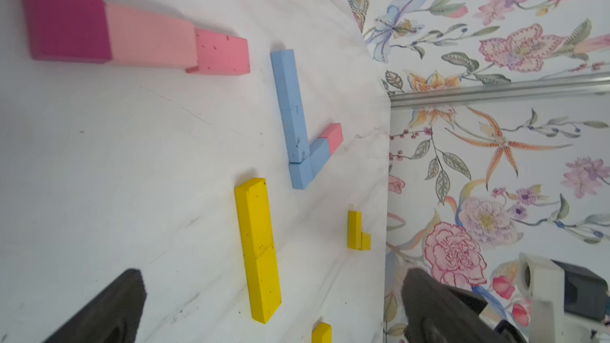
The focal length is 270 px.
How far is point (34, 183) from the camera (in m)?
0.128
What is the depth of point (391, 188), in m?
0.832
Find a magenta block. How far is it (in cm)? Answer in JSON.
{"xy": [66, 25], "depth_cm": 12.8}
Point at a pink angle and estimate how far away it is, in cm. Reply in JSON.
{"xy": [125, 33], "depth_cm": 15.1}
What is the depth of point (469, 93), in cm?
79.0
